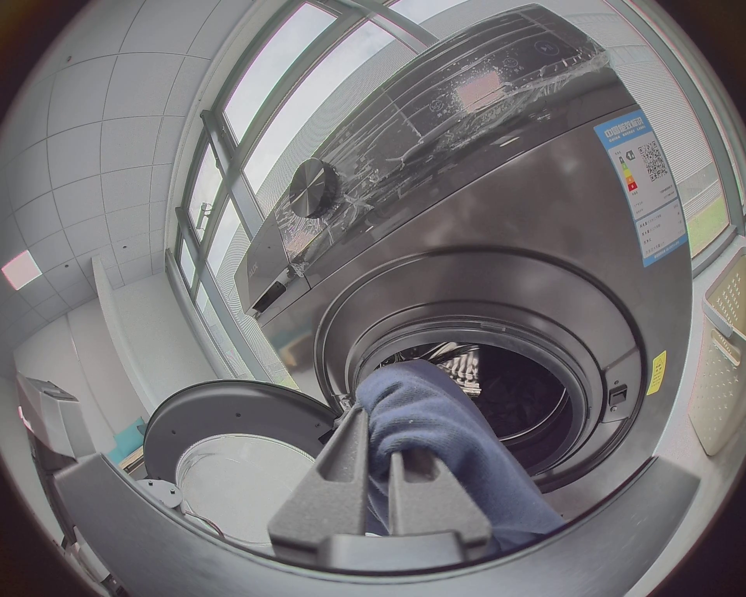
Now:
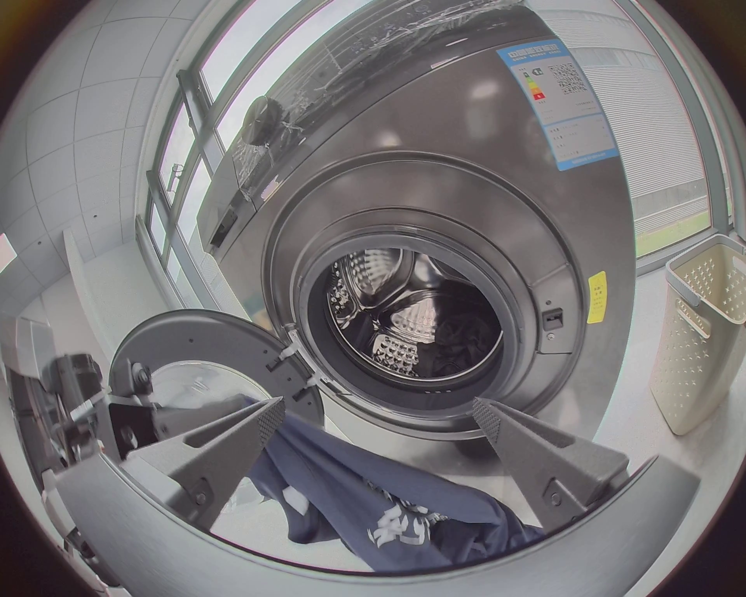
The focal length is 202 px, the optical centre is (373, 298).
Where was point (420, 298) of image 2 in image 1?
[468, 351]
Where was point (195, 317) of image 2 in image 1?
[242, 390]
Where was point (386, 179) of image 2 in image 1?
[471, 272]
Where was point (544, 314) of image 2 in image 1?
[611, 391]
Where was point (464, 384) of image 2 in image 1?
[524, 445]
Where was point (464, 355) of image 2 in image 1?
[517, 412]
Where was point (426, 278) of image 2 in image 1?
hidden
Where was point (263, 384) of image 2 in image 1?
[314, 456]
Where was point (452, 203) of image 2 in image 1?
[541, 299]
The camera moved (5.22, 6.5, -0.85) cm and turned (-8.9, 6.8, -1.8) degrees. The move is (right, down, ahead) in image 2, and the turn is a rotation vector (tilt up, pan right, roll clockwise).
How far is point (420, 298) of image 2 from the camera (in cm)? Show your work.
In image 1: (468, 351)
Lens distortion: too large to triangulate
Estimated depth ≈ 53.2 cm
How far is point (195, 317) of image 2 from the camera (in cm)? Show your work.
In image 1: (242, 390)
Lens distortion: too large to triangulate
Estimated depth ≈ 26.3 cm
